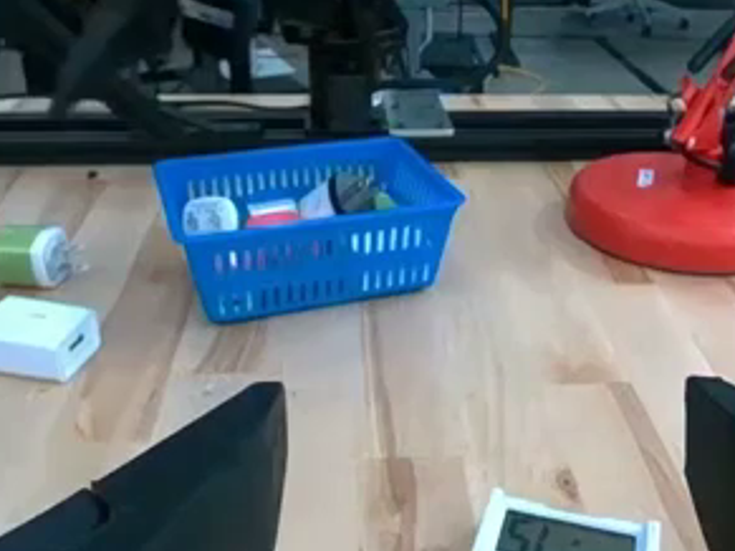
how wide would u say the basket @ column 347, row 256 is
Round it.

0.14 meters.

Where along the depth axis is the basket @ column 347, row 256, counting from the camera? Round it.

0.43 meters.

